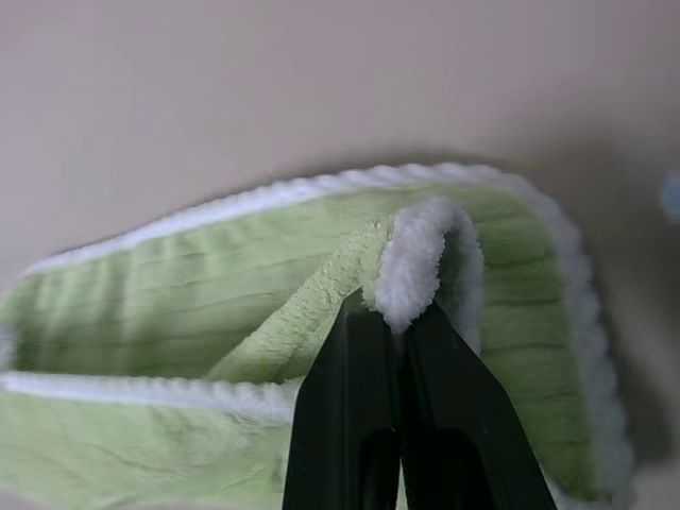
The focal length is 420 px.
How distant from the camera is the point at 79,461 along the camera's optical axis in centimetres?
18.6

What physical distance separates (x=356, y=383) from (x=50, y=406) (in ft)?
0.650

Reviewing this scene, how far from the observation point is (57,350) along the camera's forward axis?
0.679ft

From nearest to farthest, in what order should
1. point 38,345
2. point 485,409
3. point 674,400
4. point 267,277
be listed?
1. point 485,409
2. point 674,400
3. point 267,277
4. point 38,345

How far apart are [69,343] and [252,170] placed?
0.426ft

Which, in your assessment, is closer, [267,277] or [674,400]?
[674,400]

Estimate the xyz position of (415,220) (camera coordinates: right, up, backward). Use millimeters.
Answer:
(16, 7, -80)

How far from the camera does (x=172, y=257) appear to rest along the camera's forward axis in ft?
0.571

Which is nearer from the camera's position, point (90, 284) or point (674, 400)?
point (674, 400)

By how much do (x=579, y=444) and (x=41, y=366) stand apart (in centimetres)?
23.4

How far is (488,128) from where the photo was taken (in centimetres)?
12.3

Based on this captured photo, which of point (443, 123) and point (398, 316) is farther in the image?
point (443, 123)

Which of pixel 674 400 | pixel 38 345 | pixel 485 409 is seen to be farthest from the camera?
pixel 38 345

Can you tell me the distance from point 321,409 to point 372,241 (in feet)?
0.119

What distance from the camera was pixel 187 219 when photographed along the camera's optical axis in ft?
0.574

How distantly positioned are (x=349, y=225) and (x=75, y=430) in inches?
6.27

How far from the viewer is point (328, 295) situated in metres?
0.107

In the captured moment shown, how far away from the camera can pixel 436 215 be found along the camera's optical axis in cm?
8.1

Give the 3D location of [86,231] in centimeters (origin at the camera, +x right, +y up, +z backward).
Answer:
(-13.8, 1.3, -23.1)

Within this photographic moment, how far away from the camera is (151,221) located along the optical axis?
7.73 inches

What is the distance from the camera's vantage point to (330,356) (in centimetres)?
6.9

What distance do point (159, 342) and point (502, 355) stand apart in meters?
0.130

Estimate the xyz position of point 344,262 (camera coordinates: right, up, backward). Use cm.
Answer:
(0.3, -0.2, -10.2)
